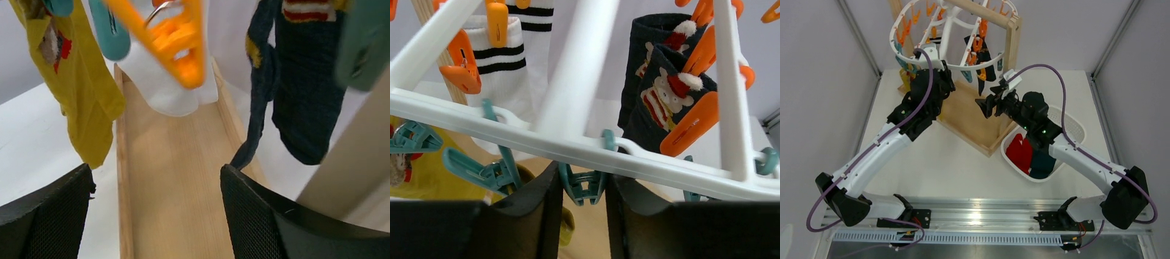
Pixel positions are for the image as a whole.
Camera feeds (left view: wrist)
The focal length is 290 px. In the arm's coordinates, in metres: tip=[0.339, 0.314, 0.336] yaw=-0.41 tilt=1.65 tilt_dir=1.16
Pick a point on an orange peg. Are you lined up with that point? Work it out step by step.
Orange peg: pixel (173, 32)
Where the gripper would land if lowered vertically: (156, 168)
Error right in the picture ≈ 0.008 m
Error up in the picture ≈ 0.009 m
Picture right, in the arm's axes = (cos(yaw), sin(yaw)) = (cos(-0.41), sin(-0.41)) = (0.917, -0.399)
Picture up, in the arm's axes = (-sin(yaw), cos(yaw)) = (0.399, 0.917)
Move = error right × picture right + error up × picture up = 0.008 × (0.917, -0.399) + 0.009 × (0.399, 0.917) = (0.011, 0.005) m
Target = tip + move = (0.339, 0.314) + (0.011, 0.005) = (0.350, 0.319) m
Length of the move = √(0.011² + 0.005²) = 0.012 m
Lined up (within 0.02 m)? 0.012 < 0.02, so yes
